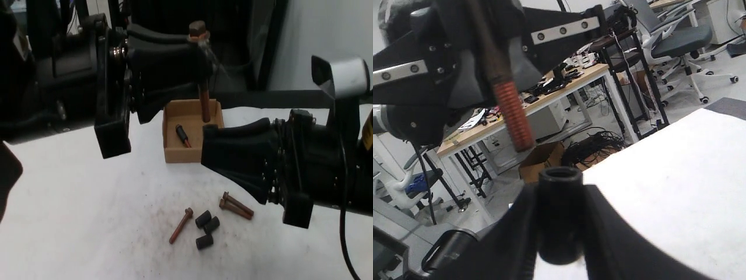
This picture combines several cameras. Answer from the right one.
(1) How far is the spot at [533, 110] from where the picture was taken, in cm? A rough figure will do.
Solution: Roughly 177 cm.
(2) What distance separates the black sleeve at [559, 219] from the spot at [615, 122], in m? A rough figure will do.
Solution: It's about 2.74 m.
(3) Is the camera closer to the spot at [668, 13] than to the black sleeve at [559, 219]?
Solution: No
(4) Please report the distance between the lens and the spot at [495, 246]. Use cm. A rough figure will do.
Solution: The spot at [495, 246] sits about 7 cm away.
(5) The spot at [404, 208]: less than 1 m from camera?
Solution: No
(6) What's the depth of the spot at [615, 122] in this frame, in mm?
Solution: Maybe 2792 mm.
